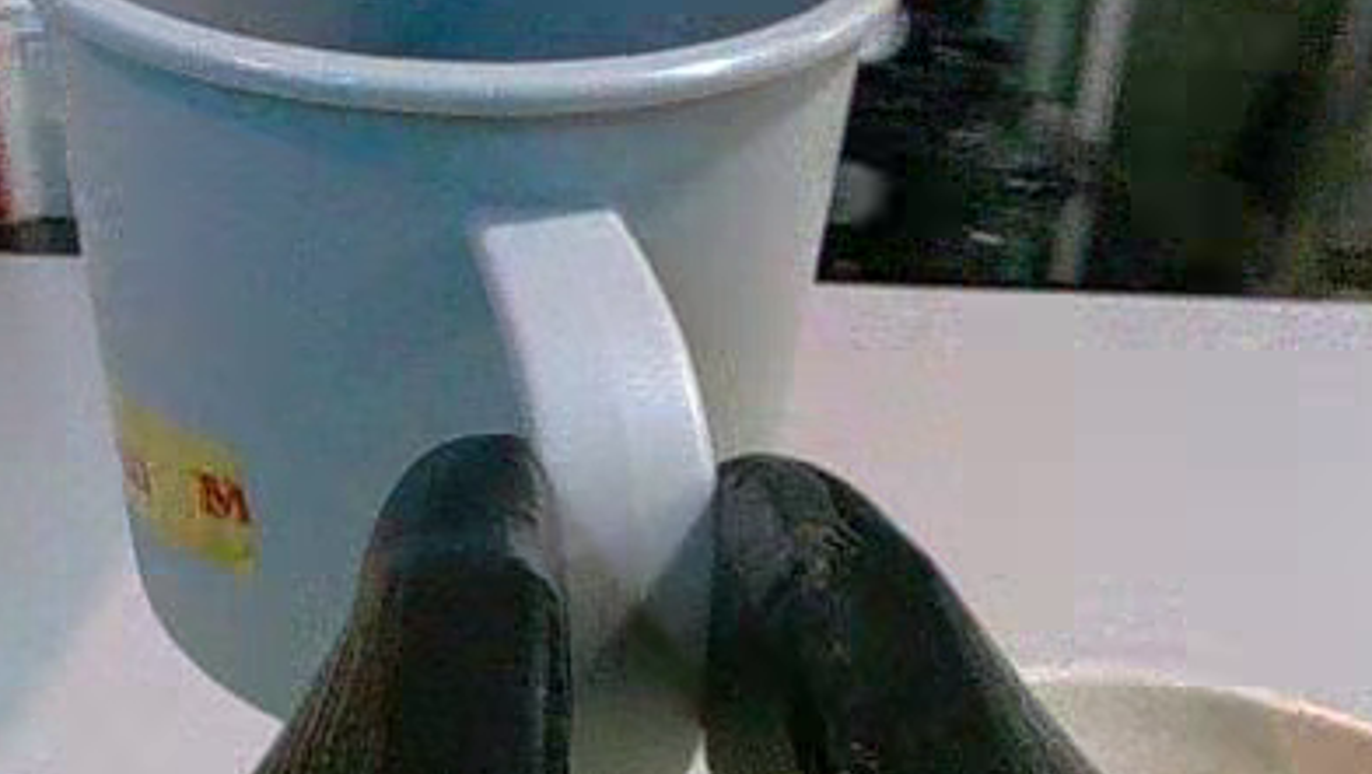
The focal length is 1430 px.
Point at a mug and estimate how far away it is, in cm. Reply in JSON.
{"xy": [456, 99], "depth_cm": 10.0}
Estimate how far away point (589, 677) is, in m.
0.095
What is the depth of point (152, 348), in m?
0.132
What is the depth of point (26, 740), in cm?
34.5
